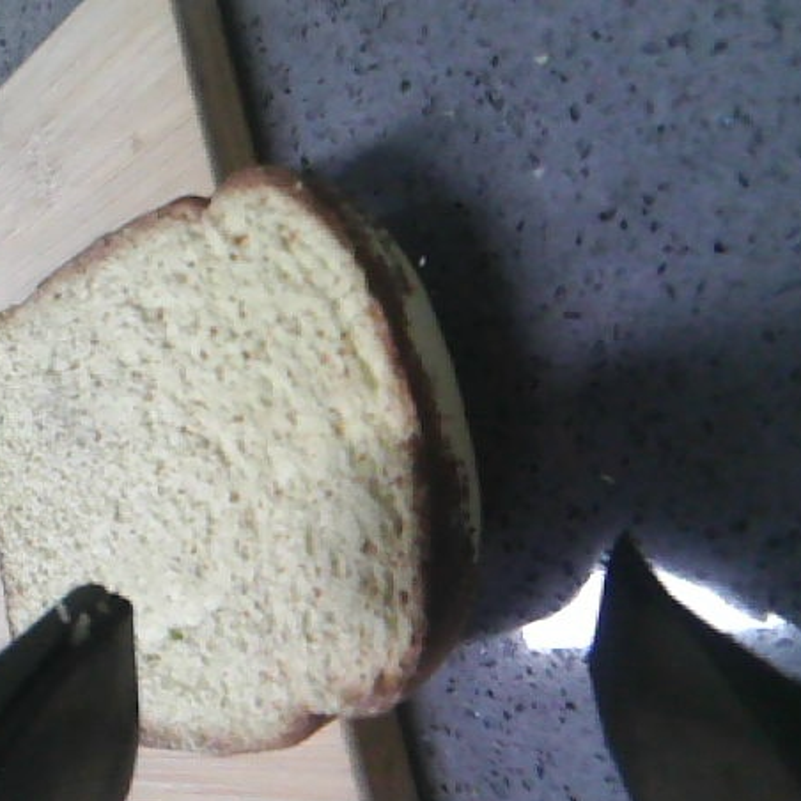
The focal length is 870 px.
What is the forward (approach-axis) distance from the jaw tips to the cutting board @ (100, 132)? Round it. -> 5 inches ahead.
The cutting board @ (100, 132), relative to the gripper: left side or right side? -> Should be left.
